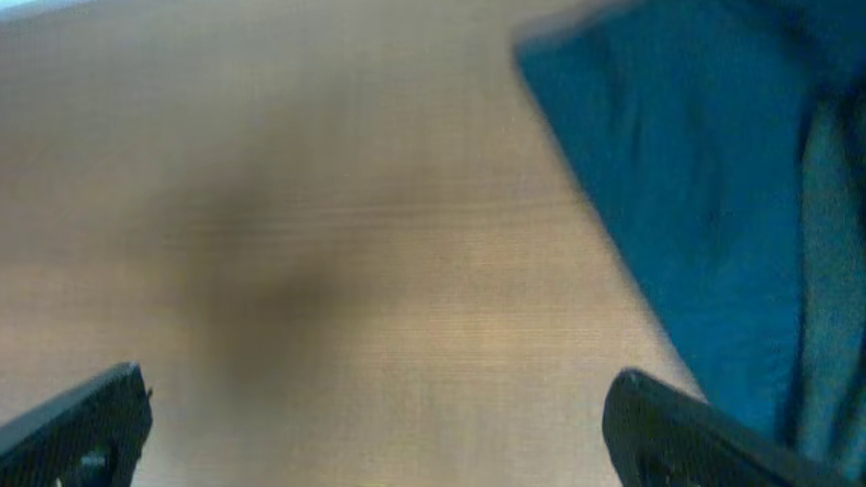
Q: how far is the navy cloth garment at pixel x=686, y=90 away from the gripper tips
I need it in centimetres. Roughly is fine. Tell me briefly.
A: roughly 36 centimeters
